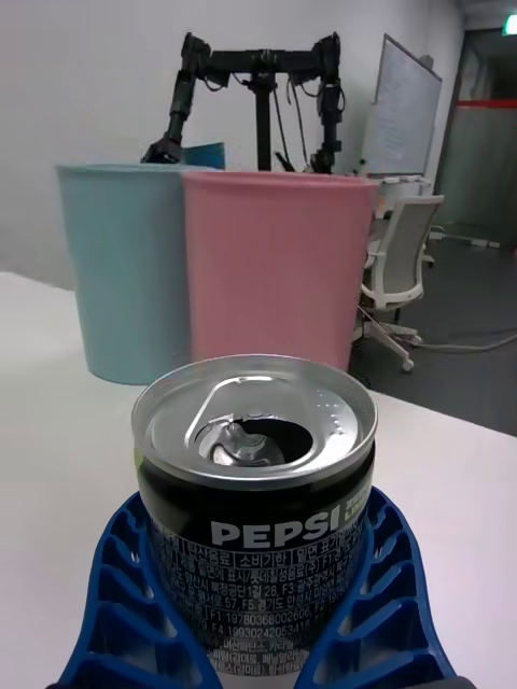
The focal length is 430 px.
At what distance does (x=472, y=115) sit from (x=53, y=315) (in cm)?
700.8

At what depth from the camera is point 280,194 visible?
282 mm

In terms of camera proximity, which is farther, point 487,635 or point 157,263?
point 157,263

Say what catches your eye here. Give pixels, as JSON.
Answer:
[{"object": "Pepsi can", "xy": [256, 506]}]

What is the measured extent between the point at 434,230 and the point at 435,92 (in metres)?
2.786

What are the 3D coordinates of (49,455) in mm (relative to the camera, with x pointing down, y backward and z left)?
(91, -355, 174)

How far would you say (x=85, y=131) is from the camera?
5.268ft

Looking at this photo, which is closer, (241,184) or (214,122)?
(241,184)

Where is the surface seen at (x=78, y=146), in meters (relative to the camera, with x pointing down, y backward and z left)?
(-0.767, -1.596, 0.673)

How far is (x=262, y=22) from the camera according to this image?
2252 mm

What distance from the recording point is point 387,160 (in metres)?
3.509

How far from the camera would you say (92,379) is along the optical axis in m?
0.476

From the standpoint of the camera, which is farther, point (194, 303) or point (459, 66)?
point (459, 66)

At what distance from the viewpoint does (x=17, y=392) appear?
17.52 inches

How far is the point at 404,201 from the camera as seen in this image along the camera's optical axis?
6.686 feet

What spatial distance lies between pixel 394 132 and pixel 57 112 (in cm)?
287.4

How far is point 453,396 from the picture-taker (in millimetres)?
2158

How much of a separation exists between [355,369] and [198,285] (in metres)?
2.137
